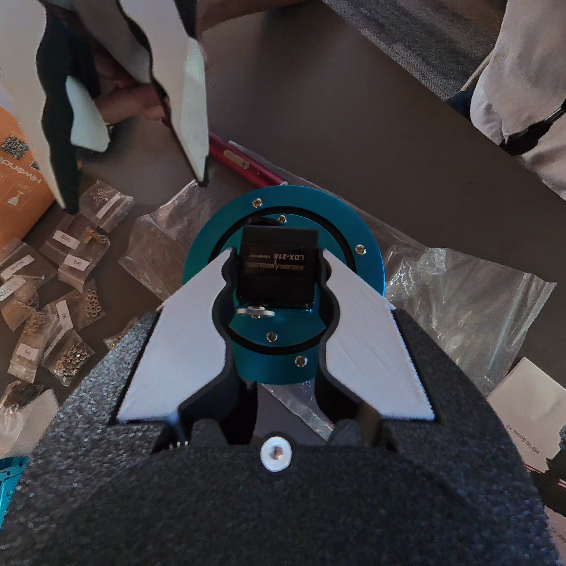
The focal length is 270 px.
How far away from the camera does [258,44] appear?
30.0cm

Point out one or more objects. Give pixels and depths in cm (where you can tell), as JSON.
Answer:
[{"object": "clear plastic bag", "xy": [455, 303]}, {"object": "black servo block", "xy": [277, 268], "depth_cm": 13.6}, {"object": "red metal tube", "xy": [250, 162], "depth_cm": 25.2}, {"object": "printed instruction sheet", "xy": [553, 451], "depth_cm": 18.4}]

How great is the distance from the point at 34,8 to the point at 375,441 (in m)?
0.22

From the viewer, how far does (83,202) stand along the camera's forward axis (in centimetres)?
28.4

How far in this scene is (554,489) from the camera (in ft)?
0.59

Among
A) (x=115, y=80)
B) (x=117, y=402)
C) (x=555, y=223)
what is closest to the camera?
(x=117, y=402)

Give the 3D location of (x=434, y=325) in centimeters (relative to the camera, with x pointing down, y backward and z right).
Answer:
(3.2, -21.0, 11.5)

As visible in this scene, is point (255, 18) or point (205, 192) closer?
point (205, 192)

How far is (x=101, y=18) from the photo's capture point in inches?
5.69

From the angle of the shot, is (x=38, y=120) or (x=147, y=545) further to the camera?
(x=38, y=120)

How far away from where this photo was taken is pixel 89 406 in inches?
2.50

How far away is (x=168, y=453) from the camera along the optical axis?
52 mm

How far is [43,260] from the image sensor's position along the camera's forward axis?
0.28 meters

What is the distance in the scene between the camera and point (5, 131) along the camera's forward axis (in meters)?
0.23

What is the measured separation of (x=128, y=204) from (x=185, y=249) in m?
0.09

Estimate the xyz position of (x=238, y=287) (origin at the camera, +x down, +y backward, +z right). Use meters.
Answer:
(0.002, -0.136, -0.022)

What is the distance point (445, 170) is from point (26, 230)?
41.7 cm

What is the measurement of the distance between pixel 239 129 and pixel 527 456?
0.36 metres
